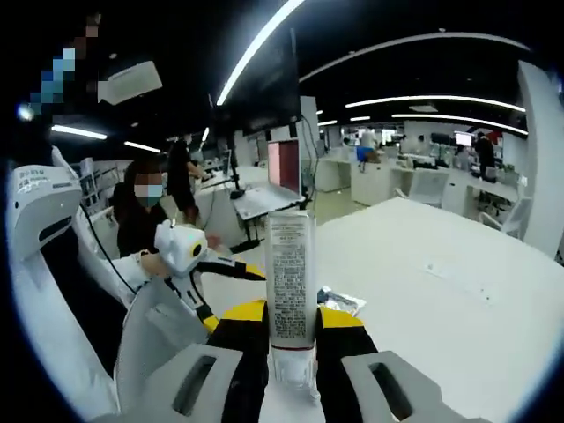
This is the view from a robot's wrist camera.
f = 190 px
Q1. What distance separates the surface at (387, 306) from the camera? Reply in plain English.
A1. Seen from the camera, the surface at (387, 306) lies at a depth of 36.4 cm.

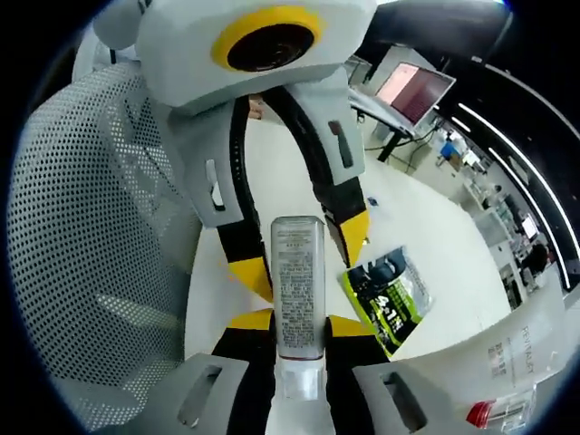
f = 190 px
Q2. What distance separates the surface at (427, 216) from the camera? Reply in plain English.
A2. Seen from the camera, the surface at (427, 216) lies at a depth of 44.0 cm.

